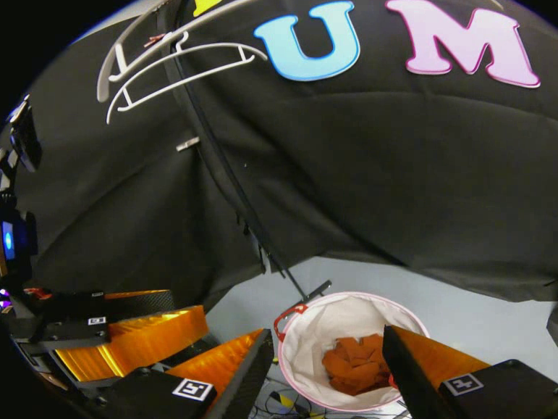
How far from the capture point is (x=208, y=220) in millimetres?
1134

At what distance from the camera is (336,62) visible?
0.486 m

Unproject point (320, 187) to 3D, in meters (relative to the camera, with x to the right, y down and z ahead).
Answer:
(0.156, -0.097, 0.872)

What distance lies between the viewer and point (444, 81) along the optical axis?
355mm

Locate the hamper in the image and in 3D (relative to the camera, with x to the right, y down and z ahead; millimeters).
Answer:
(328, 320), at (136, 372, 603)

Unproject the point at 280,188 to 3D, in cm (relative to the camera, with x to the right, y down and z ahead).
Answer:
(0.5, -10.8, 102.5)

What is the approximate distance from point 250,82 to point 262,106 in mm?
111

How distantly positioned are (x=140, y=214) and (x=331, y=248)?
1.038 metres

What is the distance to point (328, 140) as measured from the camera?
68.9 cm

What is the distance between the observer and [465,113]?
370 millimetres

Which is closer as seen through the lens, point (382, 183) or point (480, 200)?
point (480, 200)

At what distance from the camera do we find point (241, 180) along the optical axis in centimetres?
103.7

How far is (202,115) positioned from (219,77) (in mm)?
193

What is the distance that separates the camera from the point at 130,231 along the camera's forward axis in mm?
1020

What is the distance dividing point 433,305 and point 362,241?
0.519 metres

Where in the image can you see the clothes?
(357, 364)

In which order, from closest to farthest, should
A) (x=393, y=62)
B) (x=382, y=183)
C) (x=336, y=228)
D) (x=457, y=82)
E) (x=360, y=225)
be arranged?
(x=457, y=82) < (x=393, y=62) < (x=382, y=183) < (x=360, y=225) < (x=336, y=228)

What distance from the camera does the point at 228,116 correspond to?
2.728 ft

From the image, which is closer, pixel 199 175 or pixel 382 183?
pixel 382 183
